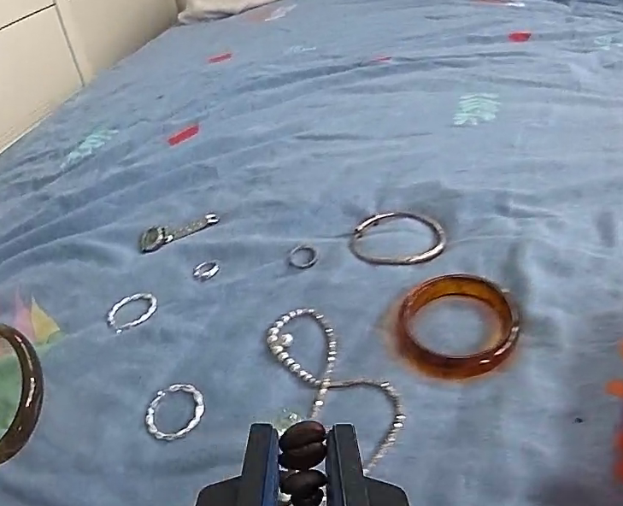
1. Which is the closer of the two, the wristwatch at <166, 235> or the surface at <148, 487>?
The surface at <148, 487> is nearer the lens.
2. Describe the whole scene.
Several pieces of jewellery are spread out on a rumpled blue cloth with small coloured patterns, including bangles, rings, a beaded strand and a watch. A dark gripper reaches in from the bottom edge, with dark brown, bean-shaped pieces between its jaws. A pale panelled surface is visible at the top left.
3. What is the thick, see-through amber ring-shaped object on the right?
A bangle
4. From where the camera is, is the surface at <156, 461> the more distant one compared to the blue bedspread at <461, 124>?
No.
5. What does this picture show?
A gripper's view of assorted jewellery laid out on a patterned blue cloth.
